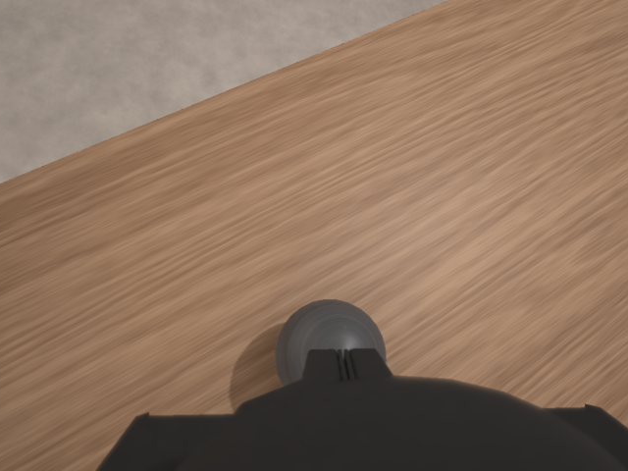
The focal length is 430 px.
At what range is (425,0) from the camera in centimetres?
133.0

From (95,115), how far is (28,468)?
999mm

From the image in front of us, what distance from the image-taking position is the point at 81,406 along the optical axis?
0.220 metres

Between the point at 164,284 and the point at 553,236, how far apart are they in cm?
25.7

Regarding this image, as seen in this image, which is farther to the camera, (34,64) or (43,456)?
(34,64)

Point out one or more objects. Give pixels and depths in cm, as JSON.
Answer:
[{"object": "ball", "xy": [323, 333], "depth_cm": 20.0}]

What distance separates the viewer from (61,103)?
1029mm

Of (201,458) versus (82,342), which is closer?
(201,458)

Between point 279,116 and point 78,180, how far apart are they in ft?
0.419

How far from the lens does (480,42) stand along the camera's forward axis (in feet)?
1.100

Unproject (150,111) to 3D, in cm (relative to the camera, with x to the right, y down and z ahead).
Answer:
(-40.4, -30.6, 106.7)

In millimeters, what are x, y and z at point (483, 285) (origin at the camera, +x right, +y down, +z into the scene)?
(109, 32, 281)

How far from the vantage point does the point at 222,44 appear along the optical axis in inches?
45.48

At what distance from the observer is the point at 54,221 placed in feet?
0.793

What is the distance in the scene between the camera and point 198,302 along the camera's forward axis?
24.5cm

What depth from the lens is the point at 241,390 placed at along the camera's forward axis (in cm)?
23.7

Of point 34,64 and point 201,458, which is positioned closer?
point 201,458

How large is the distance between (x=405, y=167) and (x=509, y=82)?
0.381 ft
